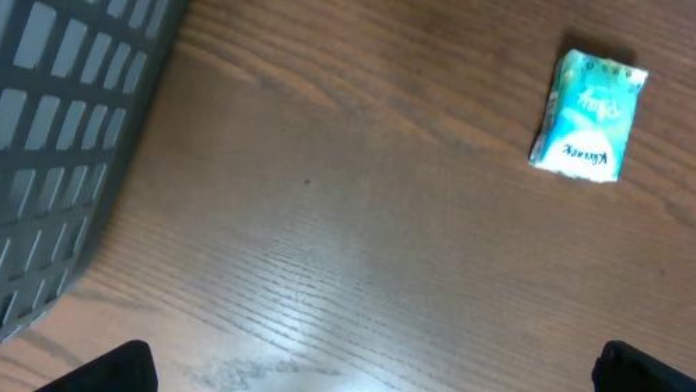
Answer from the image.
As the crow flies, the green packet at <588, 114> to the grey basket at <32, 122> is 29.7 cm.
Relative to the camera, the green packet at <588, 114> sits at a depth of 27.6 cm.
The grey basket at <32, 122> sits 20.6 cm from the camera.
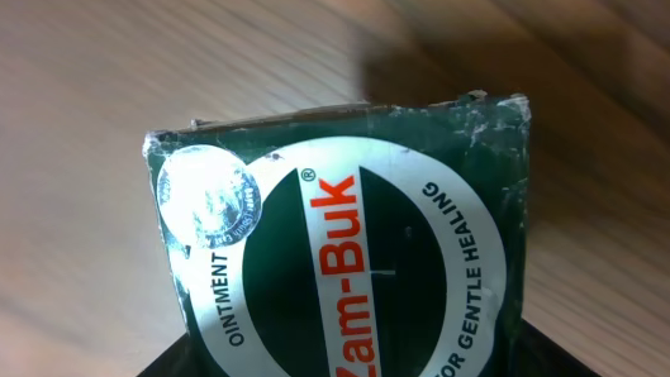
As the crow flies, the Zam-Buk ointment box at <341, 281> to point <172, 158> is 3.5 cm.
Relative to the camera, the Zam-Buk ointment box at <341, 281> sits at a depth of 7.0 cm.
Point <172, 158> sits 6.8 cm from the camera.
